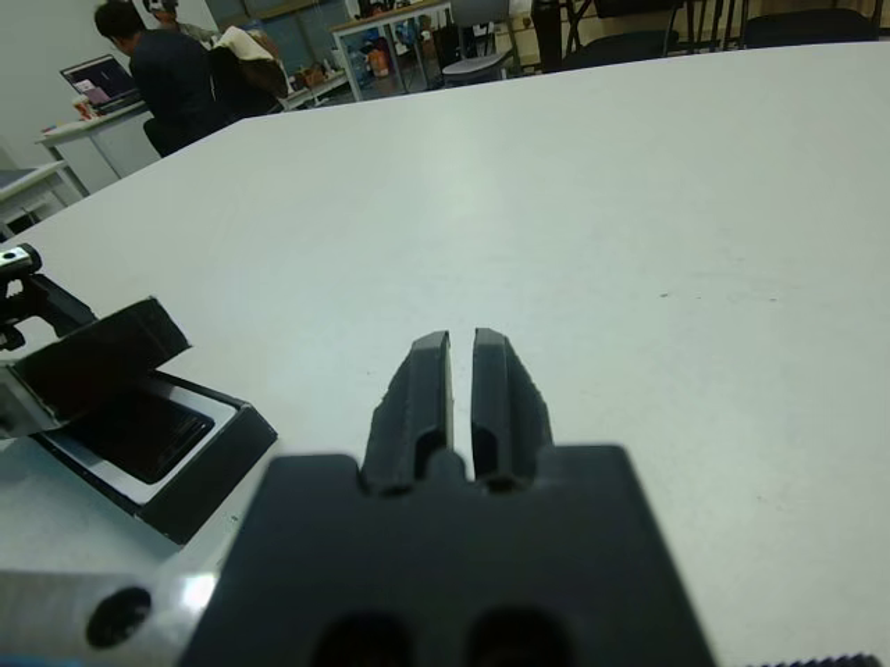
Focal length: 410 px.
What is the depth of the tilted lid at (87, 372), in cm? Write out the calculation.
True size: about 2.9 cm
Opposite edges: (70, 333), (101, 403)
Apparent size = sqrt((101 - 70)^2 + (403 - 333)^2) = 77 px
Depth = focal length * true size / apparent size = 410 * 2.9 / 77 = 15.4 cm
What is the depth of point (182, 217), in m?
0.455
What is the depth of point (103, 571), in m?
0.148
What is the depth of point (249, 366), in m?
0.222
